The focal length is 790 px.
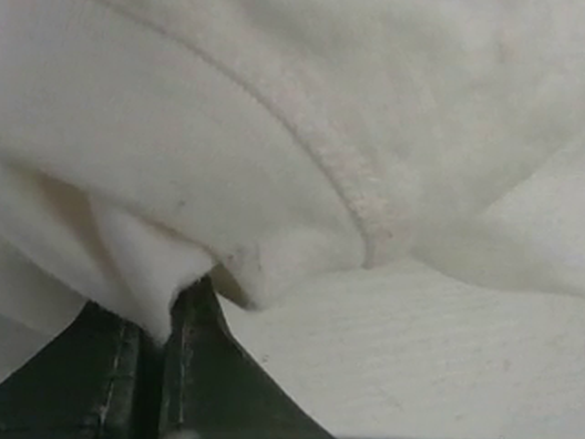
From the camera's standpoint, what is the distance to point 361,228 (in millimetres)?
115

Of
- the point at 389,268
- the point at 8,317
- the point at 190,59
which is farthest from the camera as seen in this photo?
the point at 389,268

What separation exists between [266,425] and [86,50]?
4.9 cm

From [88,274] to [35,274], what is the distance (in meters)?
0.035

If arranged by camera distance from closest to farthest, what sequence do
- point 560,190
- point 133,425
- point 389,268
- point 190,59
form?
point 133,425, point 190,59, point 560,190, point 389,268

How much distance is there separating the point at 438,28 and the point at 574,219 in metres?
0.085

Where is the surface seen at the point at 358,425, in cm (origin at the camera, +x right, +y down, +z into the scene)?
(1.6, 5.1, 20.3)

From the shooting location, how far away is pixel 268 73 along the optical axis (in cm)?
9.8

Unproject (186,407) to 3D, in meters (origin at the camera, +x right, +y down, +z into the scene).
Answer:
(-0.011, 0.019, 0.081)

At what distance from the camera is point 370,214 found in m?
0.114

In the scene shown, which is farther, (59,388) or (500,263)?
(500,263)

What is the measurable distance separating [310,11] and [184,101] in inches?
0.74

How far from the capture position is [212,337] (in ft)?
0.341

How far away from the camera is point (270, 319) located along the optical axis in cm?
17.7

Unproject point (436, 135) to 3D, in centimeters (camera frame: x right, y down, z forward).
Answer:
(2.0, -1.2, 11.2)

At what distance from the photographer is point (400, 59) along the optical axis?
0.103m

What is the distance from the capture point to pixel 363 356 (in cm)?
19.5

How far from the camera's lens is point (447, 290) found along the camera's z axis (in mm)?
199

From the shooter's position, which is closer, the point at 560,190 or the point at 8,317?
the point at 8,317

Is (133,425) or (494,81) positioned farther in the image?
(494,81)

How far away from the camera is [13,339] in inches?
5.83
